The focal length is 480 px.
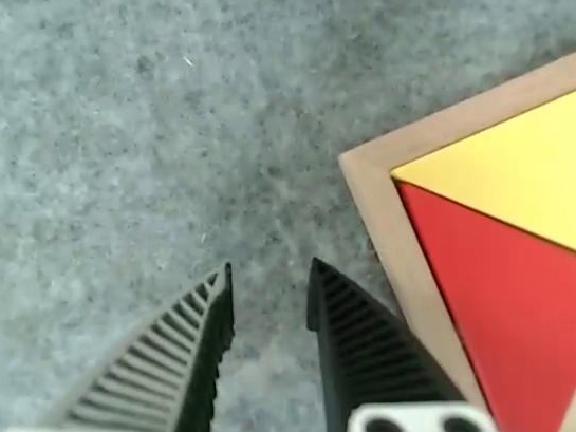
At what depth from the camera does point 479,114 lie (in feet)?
0.428

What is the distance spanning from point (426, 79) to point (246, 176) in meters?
0.057

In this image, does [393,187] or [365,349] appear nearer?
[365,349]

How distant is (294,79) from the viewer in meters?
0.132

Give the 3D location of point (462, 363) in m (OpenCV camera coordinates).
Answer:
(0.047, 0.040, 0.132)

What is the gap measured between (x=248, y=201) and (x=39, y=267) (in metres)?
0.059

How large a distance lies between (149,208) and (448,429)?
9.0cm

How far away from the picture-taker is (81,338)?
131 millimetres

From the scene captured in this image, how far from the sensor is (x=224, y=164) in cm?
13.1

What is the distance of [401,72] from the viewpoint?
0.134 meters

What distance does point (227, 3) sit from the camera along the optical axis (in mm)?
130

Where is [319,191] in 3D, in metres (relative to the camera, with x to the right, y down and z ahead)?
(0.009, -0.007, 0.134)

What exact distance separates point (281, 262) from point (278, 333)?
0.020m

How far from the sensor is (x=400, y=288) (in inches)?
5.16

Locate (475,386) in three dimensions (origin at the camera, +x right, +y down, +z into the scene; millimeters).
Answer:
(51, 46, 133)

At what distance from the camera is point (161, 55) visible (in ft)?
0.423

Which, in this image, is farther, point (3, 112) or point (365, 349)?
point (3, 112)

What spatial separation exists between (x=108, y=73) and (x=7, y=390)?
0.296 ft

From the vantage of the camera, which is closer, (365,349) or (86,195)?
(365,349)

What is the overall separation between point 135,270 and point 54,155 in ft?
0.123

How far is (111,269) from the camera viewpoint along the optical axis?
0.427ft
